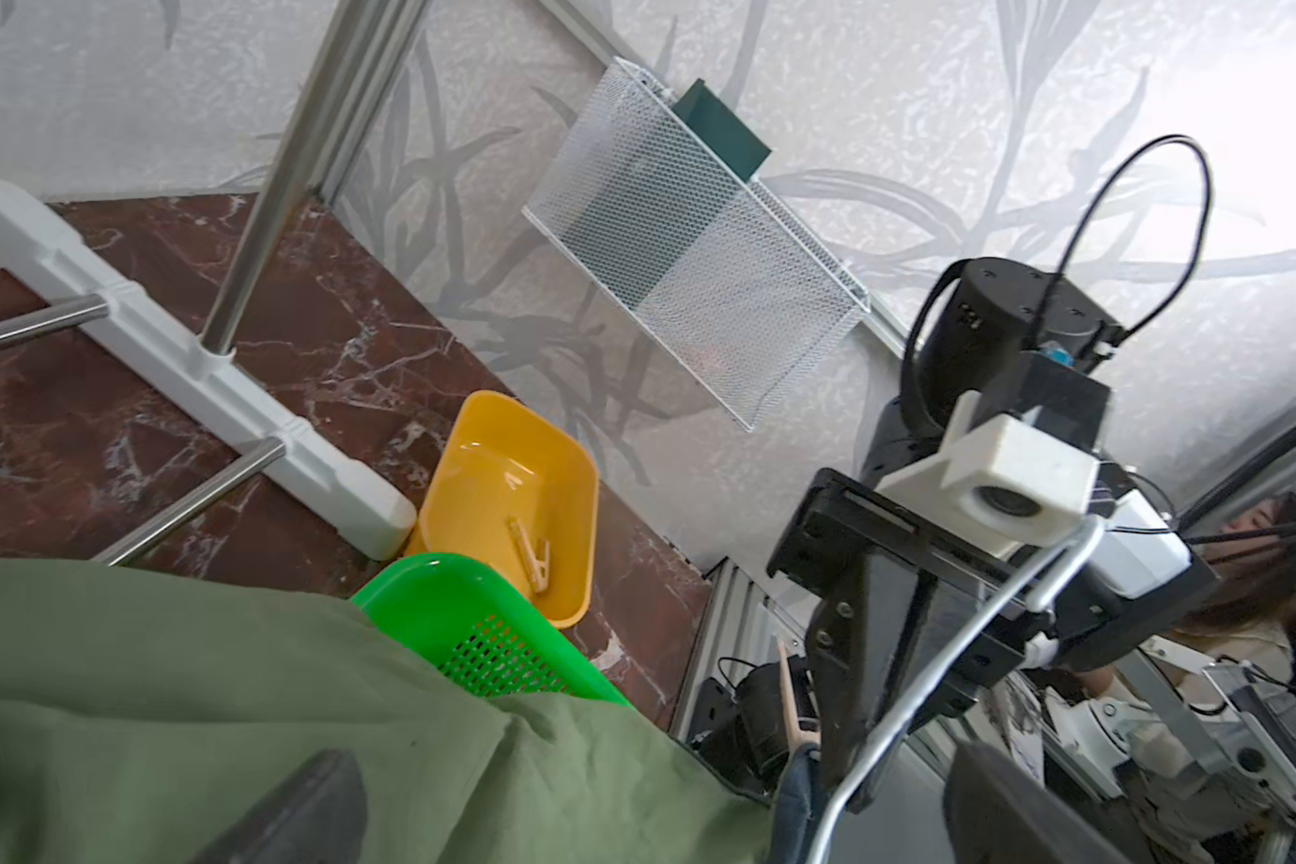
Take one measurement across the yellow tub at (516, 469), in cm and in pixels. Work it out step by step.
Actual span ≈ 17.4 cm
Edges: (438, 465), (595, 542)
Span in the image = sqrt((595 - 438)^2 + (542 - 465)^2) = 175 px
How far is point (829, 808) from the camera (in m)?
0.200
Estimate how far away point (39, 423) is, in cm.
42.5
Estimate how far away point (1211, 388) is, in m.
0.668
